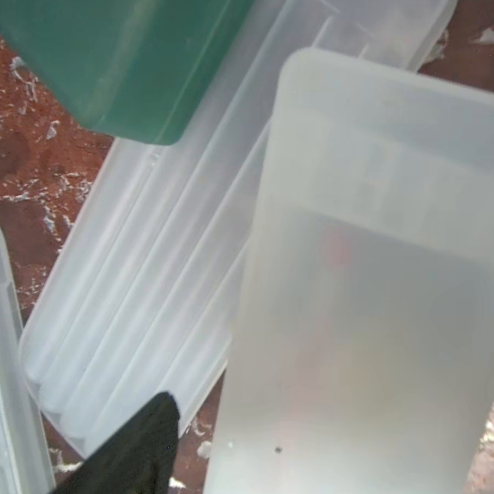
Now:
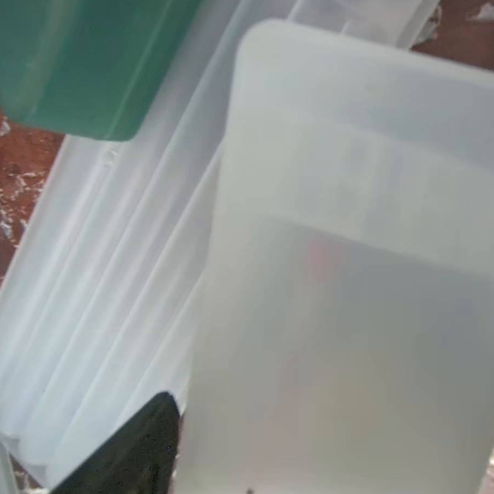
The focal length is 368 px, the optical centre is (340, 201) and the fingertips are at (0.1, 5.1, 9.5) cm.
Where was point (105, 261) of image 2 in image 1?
[146, 250]
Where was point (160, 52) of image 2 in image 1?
[207, 69]
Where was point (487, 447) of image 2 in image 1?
[485, 415]
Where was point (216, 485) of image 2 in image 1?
[251, 443]
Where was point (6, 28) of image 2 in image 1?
[79, 48]
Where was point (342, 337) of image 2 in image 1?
[361, 315]
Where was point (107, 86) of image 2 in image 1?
[162, 98]
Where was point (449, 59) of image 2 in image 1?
[454, 77]
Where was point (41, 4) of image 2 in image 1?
[111, 28]
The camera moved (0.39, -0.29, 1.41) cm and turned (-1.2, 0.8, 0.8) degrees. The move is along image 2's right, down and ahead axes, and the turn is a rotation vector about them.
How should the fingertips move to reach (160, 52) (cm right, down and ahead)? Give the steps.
Match in image 1: (207, 69)
Lens distortion: small
Corrected for the turn = (207, 69) rotated by (1.2, -0.8, -0.8) degrees = (198, 61)
Disparity in x = 198 - 160 = 38 px
Pixels from centre = 198 - 340 = -142 px
Depth = (focal length * move right - pixels from centre * move ahead) / disparity = (368 * 0.39 - (-142) * 1.41) / 38 = (143.52 - (-200.22)) / 38 = 343.74 / 38 = 9.0 cm
Right of the camera: about -4.4 cm
Down from the camera: about -3.4 cm
Offset = (right, down, depth) - fingertips = (-4.4, -3.4, 9.0) - (0.1, 5.1, 9.5) = (-4.5, -8.5, -0.5) cm
Between the fingers? no
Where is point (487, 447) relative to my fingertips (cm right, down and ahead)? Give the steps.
Match in image 1: (485, 415)
Lens distortion: small
Corrected for the turn = (485, 415) rotated by (1.2, -0.8, -0.8) degrees = (480, 402)
Disparity in y = 402 - 447 = -45 px
Pixels from centre = 402 - 201 = 201 px
Depth = (focal length * move down - pixels from centre * move ahead) / disparity = (368 * (-0.29) - 201 * 1.41) / (-45) = (-106.72 - 283.41) / (-45) = -390.13 / (-45) = 8.7 cm
Right of the camera: about 3.5 cm
Down from the camera: about 5.4 cm
Offset = (right, down, depth) - fingertips = (3.5, 5.4, 8.7) - (0.1, 5.1, 9.5) = (3.4, 0.3, -0.8) cm
Between the fingers? maybe
